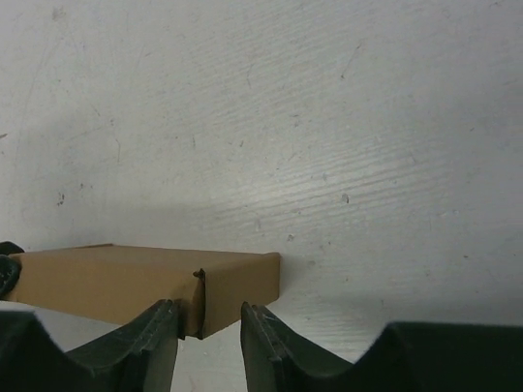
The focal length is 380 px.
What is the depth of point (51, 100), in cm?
33.0
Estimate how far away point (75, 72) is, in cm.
31.9
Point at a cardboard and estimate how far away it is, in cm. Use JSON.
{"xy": [107, 283], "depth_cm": 16.8}
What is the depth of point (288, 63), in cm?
22.2
